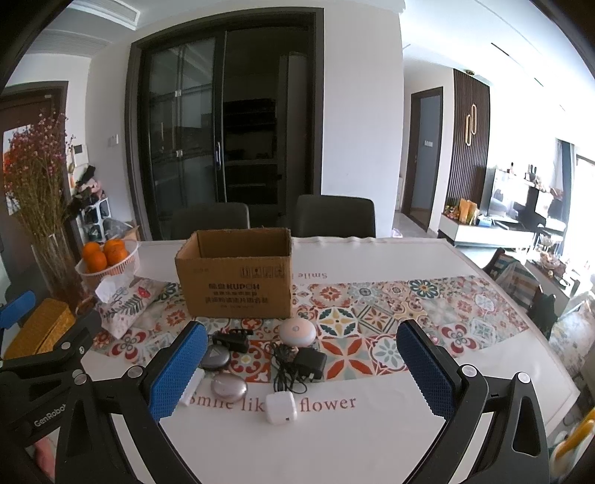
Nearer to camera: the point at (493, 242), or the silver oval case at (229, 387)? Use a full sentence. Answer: In the depth comparison of the point at (493, 242) and the silver oval case at (229, 387), the closer one is the silver oval case at (229, 387).
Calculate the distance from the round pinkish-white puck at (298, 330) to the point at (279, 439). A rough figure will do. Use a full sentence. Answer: The round pinkish-white puck at (298, 330) and the point at (279, 439) are 205 millimetres apart.
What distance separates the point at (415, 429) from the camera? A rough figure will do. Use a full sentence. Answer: The distance from the camera to the point at (415, 429) is 249 millimetres.
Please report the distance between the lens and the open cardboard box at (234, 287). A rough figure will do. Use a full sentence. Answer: Relative to the camera, the open cardboard box at (234, 287) sits at a depth of 432 millimetres.
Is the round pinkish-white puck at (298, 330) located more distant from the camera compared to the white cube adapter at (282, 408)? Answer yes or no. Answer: yes
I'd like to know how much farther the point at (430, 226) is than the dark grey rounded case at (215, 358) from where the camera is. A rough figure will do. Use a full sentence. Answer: The distance from the camera to the point at (430, 226) exceeds that to the dark grey rounded case at (215, 358) by 2519 millimetres.
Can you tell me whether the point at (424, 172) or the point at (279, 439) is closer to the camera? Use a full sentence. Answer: Of the point at (424, 172) and the point at (279, 439), the lower depth value goes to the point at (279, 439).
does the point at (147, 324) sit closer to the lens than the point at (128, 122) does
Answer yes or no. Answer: yes
